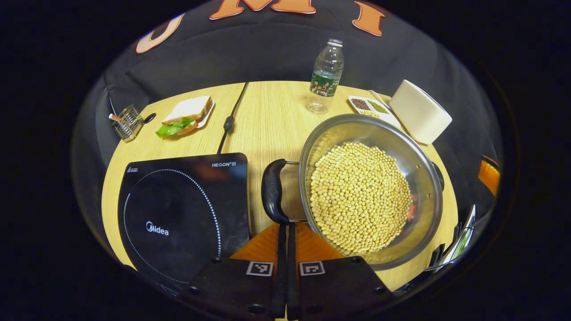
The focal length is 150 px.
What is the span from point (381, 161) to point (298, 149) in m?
0.16

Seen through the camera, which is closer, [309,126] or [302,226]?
[302,226]

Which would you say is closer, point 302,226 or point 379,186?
point 302,226

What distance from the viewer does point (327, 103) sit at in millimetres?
311

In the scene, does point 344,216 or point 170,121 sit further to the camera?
point 170,121

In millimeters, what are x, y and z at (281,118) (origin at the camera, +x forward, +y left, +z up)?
(315, 8, 117)

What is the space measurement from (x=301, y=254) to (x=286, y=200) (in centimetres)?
12.6

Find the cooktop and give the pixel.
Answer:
[183, 213]

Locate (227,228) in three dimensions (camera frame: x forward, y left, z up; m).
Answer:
(0.129, 0.061, -0.080)

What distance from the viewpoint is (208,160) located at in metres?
0.18

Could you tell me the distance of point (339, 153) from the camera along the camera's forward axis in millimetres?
226

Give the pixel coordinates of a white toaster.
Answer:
[419, 116]

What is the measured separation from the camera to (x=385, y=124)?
0.21 meters

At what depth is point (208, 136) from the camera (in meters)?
0.27

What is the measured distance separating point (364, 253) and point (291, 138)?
0.26 m

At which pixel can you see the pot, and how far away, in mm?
(371,192), 193 mm

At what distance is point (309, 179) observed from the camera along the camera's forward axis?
0.19 metres

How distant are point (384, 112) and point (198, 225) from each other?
22.23 inches

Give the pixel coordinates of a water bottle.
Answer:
(324, 76)

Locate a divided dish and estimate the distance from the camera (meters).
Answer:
(372, 107), 0.374 meters

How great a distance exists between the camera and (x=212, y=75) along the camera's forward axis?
0.40m

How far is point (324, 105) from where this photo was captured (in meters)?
0.32

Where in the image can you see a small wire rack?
(126, 123)
